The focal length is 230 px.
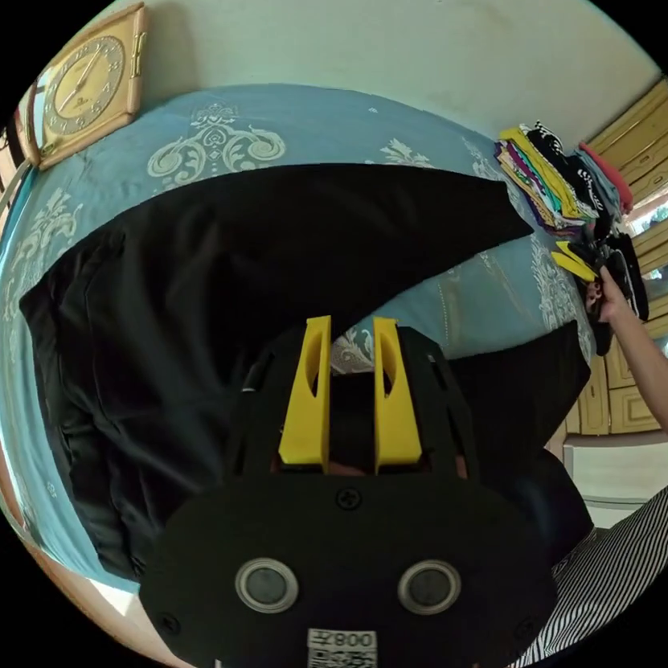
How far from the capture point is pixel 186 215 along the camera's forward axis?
0.354m

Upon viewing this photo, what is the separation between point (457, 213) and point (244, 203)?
23.25 inches

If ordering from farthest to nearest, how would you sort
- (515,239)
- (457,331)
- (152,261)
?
(515,239) → (457,331) → (152,261)

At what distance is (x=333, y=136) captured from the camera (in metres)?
0.525

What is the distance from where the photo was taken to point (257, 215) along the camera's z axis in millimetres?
397

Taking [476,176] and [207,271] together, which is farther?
[476,176]

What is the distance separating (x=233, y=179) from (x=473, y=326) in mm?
639

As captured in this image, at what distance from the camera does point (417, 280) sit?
460 millimetres

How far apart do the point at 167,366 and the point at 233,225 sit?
27.5 cm

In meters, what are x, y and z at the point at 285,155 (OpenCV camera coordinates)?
(-0.131, -0.455, 0.466)

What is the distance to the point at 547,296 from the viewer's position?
23.82 inches

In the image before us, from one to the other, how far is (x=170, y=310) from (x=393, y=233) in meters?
0.476

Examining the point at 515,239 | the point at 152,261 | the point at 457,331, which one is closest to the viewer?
the point at 152,261

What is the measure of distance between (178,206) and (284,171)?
246mm

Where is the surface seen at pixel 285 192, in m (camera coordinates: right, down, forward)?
(-0.107, -0.301, 0.424)

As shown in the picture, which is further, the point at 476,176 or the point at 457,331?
the point at 476,176

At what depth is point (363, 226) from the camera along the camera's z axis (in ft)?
1.501

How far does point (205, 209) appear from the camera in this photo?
0.368 metres

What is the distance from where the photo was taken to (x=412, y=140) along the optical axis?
631 millimetres

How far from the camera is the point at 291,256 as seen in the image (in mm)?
399

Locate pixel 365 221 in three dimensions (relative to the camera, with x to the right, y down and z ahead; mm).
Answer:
(67, -250, 462)

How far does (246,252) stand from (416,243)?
1.239 feet

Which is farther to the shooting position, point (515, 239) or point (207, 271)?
point (515, 239)
